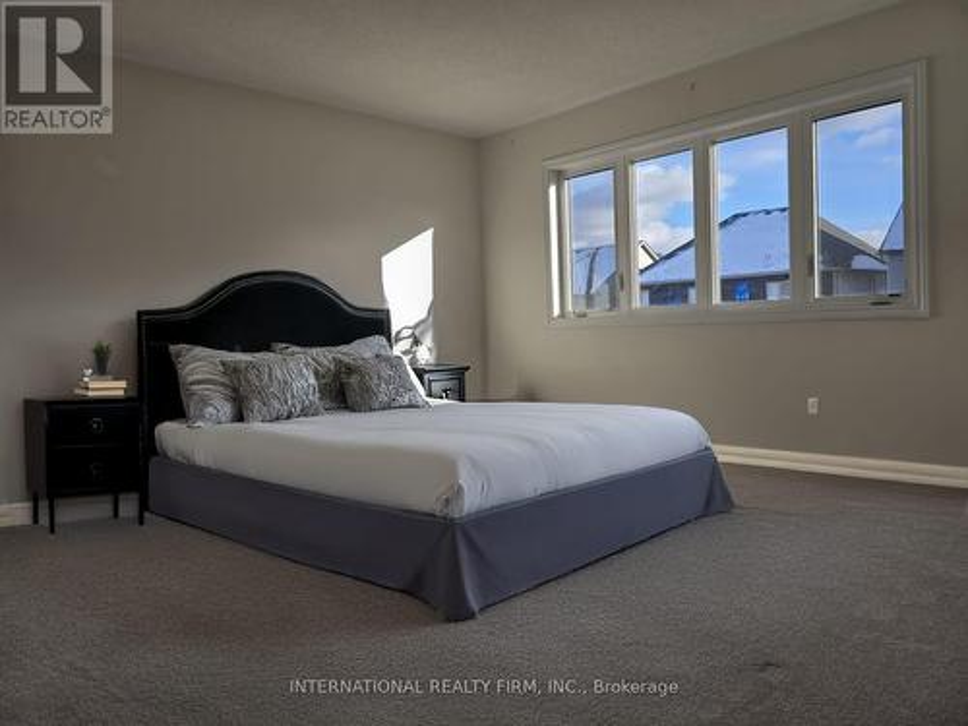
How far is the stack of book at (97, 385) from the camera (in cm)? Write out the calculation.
Edges: (74, 388), (128, 389)
True span ≈ 28.6 cm
Span in pixels = √((128 - 74)² + (389 - 388)²) = 54 px
Focal length ≈ 770 px
Distance from the camera = focal length × true span / span in pixels = 770 × 28.6 / 54 = 407.8 cm
